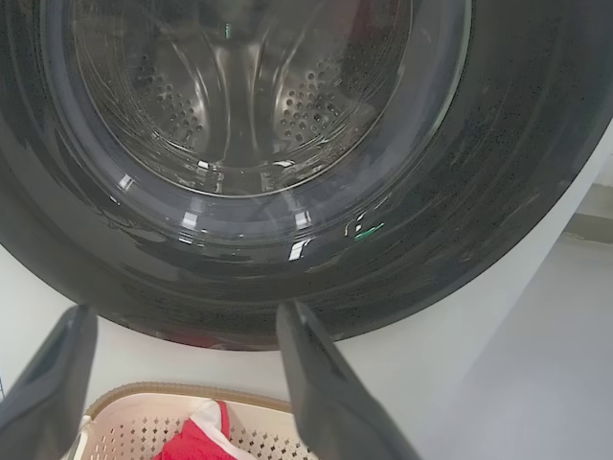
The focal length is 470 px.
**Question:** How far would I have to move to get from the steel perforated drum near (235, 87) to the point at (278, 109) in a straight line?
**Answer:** 4.1 centimeters

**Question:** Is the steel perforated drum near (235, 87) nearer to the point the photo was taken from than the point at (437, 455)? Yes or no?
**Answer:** yes

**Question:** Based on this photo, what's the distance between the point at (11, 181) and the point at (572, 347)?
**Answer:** 107.8 centimeters

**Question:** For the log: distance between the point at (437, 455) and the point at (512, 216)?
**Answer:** 45.3 centimeters

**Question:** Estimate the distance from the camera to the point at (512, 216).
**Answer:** 40.4 centimeters

